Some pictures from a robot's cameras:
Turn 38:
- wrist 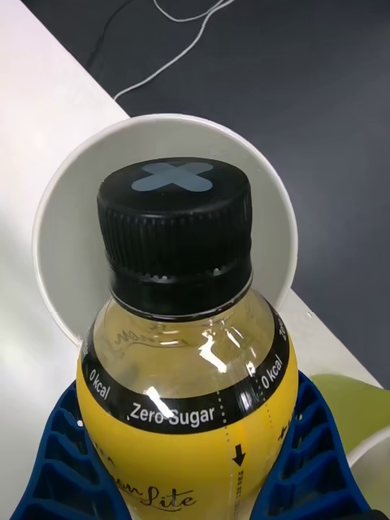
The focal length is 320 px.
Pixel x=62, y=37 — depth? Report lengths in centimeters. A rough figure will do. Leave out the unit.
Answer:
133
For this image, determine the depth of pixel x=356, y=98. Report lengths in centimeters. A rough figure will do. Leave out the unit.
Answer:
124
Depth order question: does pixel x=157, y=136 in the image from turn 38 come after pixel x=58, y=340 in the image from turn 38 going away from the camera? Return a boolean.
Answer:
false
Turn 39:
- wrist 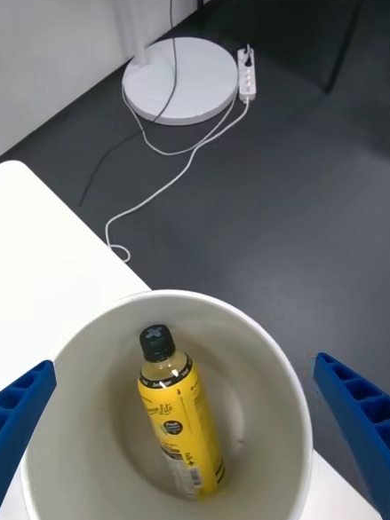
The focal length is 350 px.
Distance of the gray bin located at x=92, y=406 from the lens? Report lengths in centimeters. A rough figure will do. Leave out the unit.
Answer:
35
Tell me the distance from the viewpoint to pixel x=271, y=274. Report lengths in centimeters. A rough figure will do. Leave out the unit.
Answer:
131
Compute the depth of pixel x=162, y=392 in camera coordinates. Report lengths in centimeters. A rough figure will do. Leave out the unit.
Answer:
32
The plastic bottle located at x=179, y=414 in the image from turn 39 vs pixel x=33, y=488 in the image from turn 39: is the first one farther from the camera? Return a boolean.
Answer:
true
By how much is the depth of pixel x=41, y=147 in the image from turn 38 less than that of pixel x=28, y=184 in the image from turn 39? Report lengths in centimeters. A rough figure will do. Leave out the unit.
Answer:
12
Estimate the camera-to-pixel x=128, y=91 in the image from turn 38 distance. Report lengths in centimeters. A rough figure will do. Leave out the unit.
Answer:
129
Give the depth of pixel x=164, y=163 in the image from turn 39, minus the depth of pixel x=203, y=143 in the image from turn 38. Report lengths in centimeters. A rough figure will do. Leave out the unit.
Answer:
126
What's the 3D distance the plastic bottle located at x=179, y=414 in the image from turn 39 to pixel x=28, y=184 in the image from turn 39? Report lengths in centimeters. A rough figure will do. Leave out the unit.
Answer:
50
